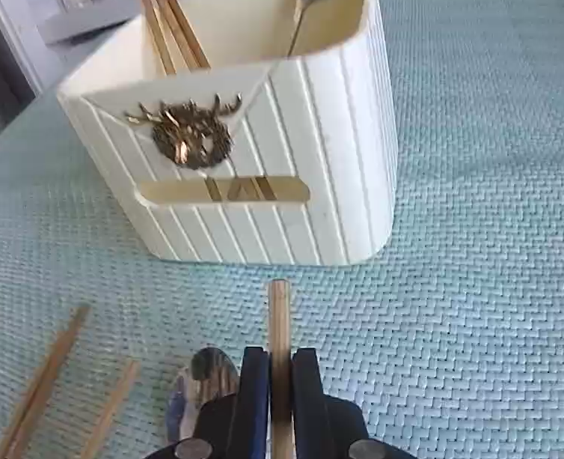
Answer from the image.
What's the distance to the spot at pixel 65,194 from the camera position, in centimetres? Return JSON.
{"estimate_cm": 37.7}
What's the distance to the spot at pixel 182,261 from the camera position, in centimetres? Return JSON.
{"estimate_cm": 28.0}
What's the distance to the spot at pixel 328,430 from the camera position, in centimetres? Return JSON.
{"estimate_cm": 8.3}
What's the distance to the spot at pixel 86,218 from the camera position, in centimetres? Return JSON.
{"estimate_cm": 34.2}
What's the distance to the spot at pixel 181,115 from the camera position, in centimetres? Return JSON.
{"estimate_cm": 18.8}
